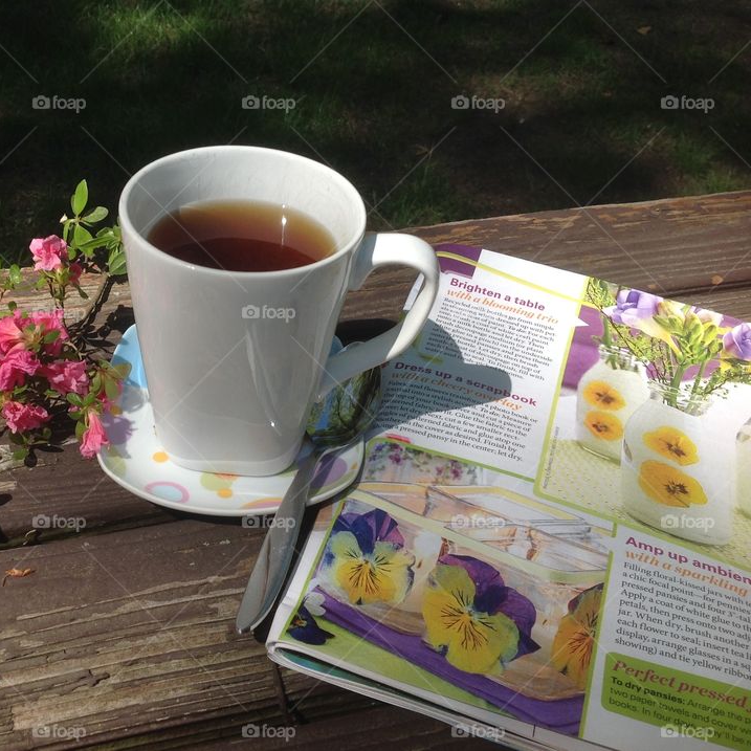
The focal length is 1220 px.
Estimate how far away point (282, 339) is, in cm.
43.2
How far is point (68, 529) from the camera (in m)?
0.459
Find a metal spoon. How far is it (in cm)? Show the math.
Pixel: (289, 514)
Edge pixels: (239, 632), (369, 370)
Apparent span = √((369 − 239)² + (632 − 370)²) = 292 px
Real span ≈ 11.2 cm
Depth = focal length × real span / apparent span = 1220 × 11.2 / 292 = 46.8 cm
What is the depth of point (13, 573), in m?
0.442
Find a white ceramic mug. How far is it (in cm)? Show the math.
Pixel: (248, 315)
Edge pixels: (226, 469), (280, 152)
Apparent span = √((280 − 226)² + (469 − 152)²) = 322 px
Real span ≈ 11.9 cm
Depth = focal length × real span / apparent span = 1220 × 11.9 / 322 = 45.1 cm
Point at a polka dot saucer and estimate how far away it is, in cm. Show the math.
Pixel: (193, 485)
Edge pixels: (105, 426), (346, 487)
Apparent span = √((346 − 105)² + (487 − 426)²) = 249 px
Real span ≈ 9.6 cm
Depth = focal length × real span / apparent span = 1220 × 9.6 / 249 = 47.0 cm
